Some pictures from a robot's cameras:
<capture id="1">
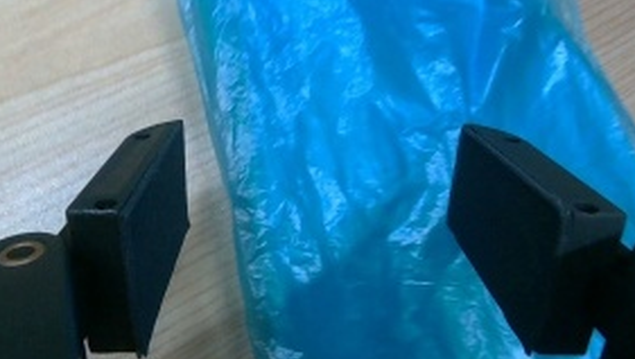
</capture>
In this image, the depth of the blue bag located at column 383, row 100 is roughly 125 mm.
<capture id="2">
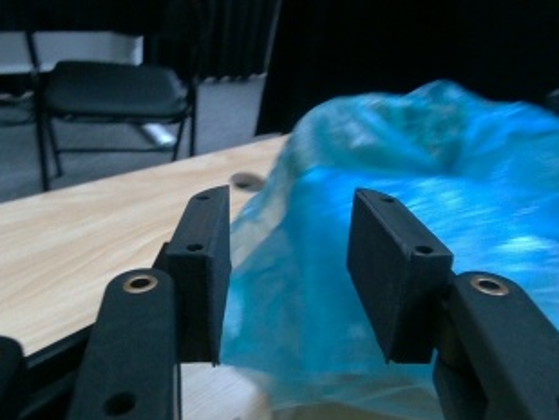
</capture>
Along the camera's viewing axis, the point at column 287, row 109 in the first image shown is 119 mm out.
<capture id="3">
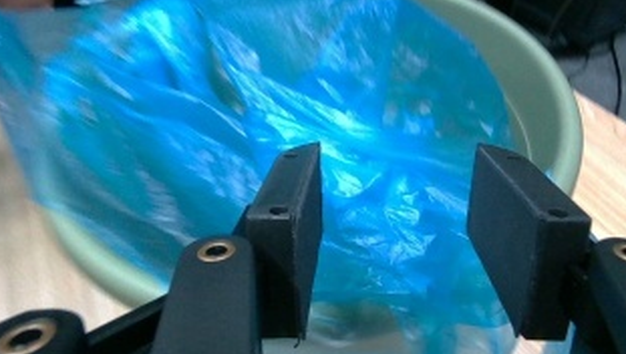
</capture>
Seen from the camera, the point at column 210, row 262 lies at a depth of 67 mm.
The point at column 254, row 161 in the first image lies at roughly 115 mm from the camera.
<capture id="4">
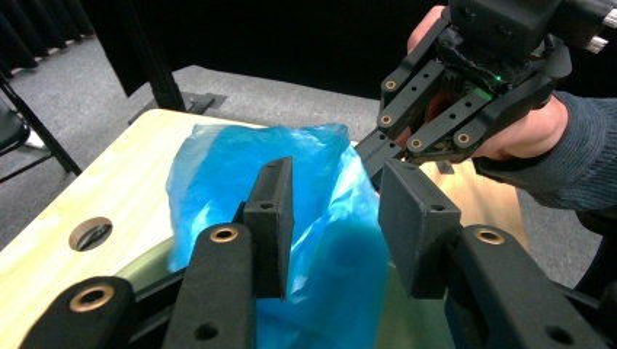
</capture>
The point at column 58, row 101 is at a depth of 1607 mm.
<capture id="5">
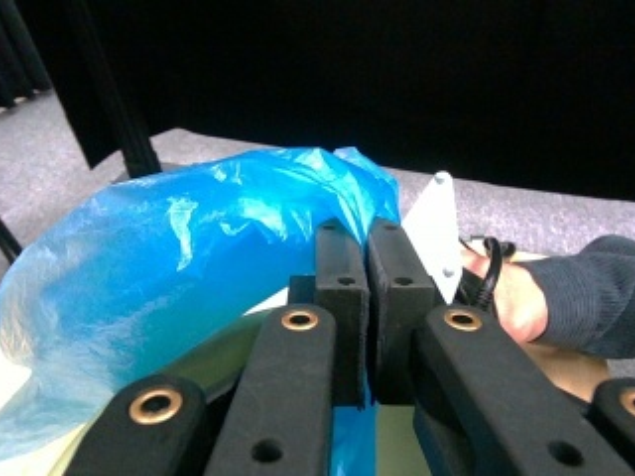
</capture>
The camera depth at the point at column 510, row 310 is 307 mm.
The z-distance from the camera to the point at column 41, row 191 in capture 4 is 1194 mm.
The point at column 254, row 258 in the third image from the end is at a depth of 68 mm.
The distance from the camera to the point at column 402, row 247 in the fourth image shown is 87 mm.
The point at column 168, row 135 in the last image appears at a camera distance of 1834 mm.
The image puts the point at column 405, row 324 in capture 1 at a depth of 110 mm.
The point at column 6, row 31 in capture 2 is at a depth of 1410 mm.
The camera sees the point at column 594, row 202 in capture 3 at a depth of 368 mm.
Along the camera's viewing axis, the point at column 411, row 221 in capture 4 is 81 mm out.
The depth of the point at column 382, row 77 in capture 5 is 1198 mm.
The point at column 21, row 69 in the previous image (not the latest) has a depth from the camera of 1782 mm.
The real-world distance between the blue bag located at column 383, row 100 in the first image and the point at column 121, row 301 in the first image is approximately 81 mm.
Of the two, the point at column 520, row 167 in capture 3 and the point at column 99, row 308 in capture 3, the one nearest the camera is the point at column 520, row 167 in capture 3.
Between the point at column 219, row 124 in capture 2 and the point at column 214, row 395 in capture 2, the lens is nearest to the point at column 214, row 395 in capture 2.
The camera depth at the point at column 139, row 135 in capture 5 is 1432 mm.
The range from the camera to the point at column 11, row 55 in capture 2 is 1439 mm.
